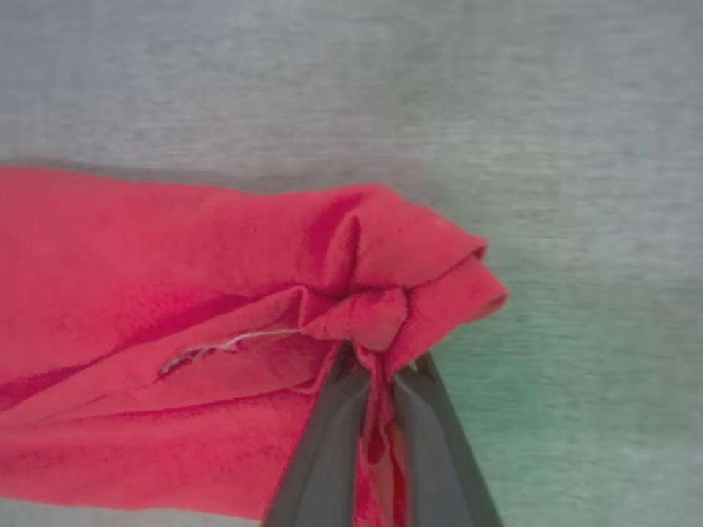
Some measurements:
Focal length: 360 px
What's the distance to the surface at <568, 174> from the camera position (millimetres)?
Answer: 107 mm
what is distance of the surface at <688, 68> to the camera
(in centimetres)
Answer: 10.1 cm
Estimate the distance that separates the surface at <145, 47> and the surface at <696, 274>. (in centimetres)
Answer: 19.7 cm
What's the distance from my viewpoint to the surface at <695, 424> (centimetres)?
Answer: 10.4 cm
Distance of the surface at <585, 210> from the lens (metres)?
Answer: 0.106 m
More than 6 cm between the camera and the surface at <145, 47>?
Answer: yes
